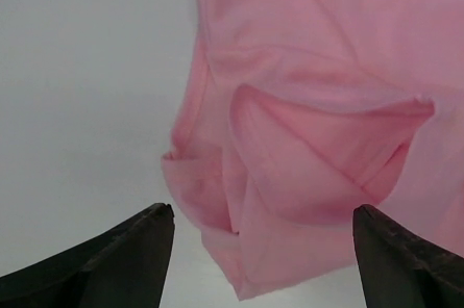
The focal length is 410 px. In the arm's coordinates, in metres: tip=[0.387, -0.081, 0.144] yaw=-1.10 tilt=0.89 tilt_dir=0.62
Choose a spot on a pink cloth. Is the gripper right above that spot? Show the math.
Pink cloth: pixel (406, 62)
Where the gripper would land: (298, 192)
Gap right in the picture ≈ 0.064 m
Gap up in the picture ≈ 0.077 m
Picture right, in the arm's axes = (cos(yaw), sin(yaw)) = (cos(-1.10), sin(-1.10)) = (0.454, -0.891)
Picture up, in the arm's axes = (-sin(yaw), cos(yaw)) = (0.891, 0.454)
Move = gap right × picture right + gap up × picture up = 0.064 × (0.454, -0.891) + 0.077 × (0.891, 0.454) = (0.098, -0.022) m
Target = tip + move = (0.387, -0.081) + (0.098, -0.022) = (0.485, -0.103) m
Length of the move = √(0.098² + (-0.022)²) = 0.100 m
Lined up (within 0.02 m)? 0.100 ≥ 0.02, so no
